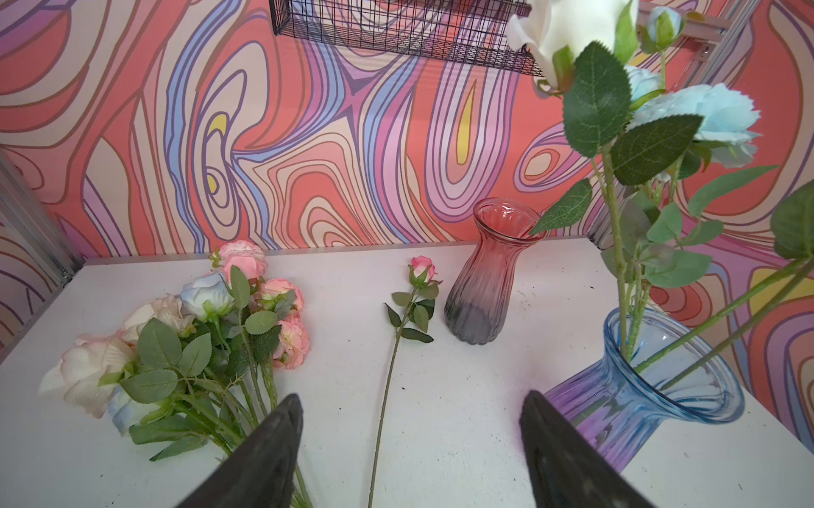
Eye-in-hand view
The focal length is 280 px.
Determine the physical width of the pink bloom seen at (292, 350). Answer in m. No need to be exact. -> 0.04 meters
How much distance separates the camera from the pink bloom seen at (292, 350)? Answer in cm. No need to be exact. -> The camera is 40 centimeters from the pink bloom seen at (292, 350).
